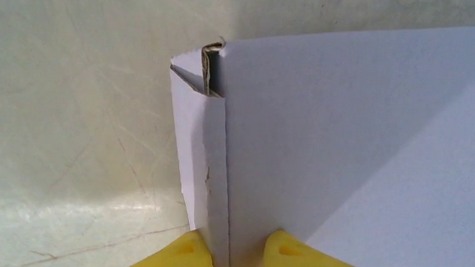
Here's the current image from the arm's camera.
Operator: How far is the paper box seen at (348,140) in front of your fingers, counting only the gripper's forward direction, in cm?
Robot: About 1.4 centimeters, forward only.
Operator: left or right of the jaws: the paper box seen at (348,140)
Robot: Hmm, right.
